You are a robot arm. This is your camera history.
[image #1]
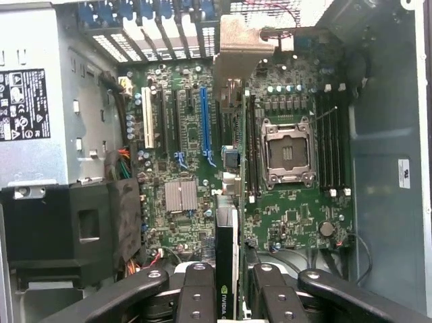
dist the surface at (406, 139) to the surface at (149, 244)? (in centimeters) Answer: Just about 34.9 cm.
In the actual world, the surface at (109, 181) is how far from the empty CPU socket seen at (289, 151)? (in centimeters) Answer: Around 24.4 cm, point to point.
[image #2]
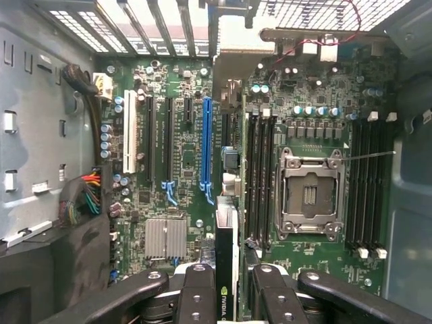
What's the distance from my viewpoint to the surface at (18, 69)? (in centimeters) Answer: Roughly 17.5 cm from the viewpoint.
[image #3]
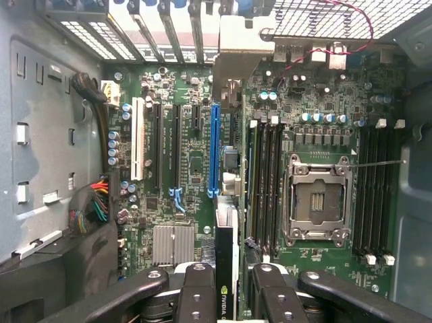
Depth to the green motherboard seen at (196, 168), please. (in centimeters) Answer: 29.1 cm, roughly.
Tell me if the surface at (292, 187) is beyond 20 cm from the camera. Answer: Yes
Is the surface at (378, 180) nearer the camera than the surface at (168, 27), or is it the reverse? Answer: Pretty sure it's the surface at (168, 27).
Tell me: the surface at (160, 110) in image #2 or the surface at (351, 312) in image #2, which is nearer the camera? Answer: The surface at (351, 312) in image #2, I think.
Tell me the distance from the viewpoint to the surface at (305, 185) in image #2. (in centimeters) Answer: Somewhere near 29.2 cm.
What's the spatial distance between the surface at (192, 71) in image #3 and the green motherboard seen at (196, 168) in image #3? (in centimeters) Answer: It comes to 10.4 cm.
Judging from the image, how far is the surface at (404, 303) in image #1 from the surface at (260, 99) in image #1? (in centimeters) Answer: About 29.8 cm apart.
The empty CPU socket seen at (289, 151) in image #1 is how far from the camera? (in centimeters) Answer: That's 38.3 cm.
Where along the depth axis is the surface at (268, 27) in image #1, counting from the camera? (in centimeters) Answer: Roughly 34.1 cm from the viewpoint.
